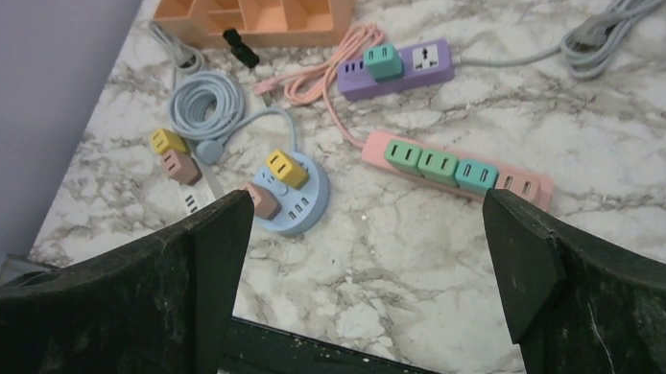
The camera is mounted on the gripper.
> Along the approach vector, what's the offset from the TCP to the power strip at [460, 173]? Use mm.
171 mm.
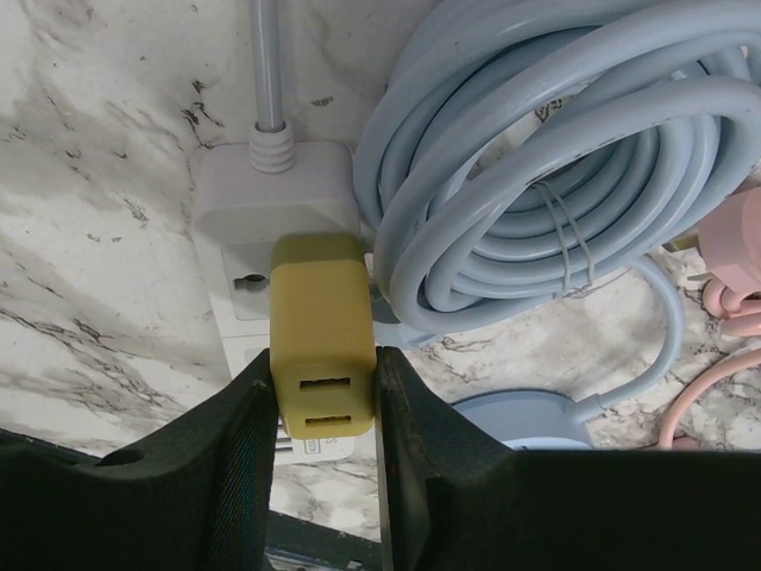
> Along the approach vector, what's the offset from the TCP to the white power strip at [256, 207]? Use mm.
27 mm.
